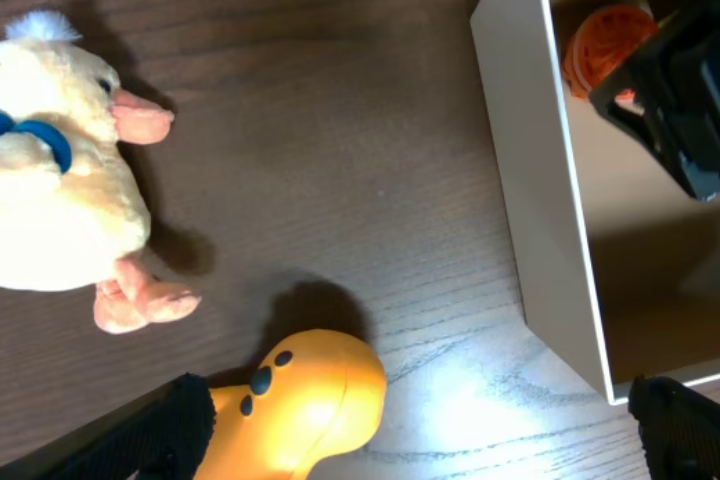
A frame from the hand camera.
> If this picture were rotated 90 degrees counterclockwise, which of the yellow toy located at (x=298, y=418) or the plush duck located at (x=61, y=215) would be further left?
the plush duck
> Suppose the plush duck located at (x=61, y=215) stays put and the yellow toy located at (x=298, y=418) gets nudged toward it. Seen from the camera, does the yellow toy located at (x=298, y=418) slide right or left?
left
> If the column index for the plush duck located at (x=61, y=215) were accidentally copied from the yellow toy located at (x=298, y=418), would it be too small or too large, with columns numbered left to right?
too large
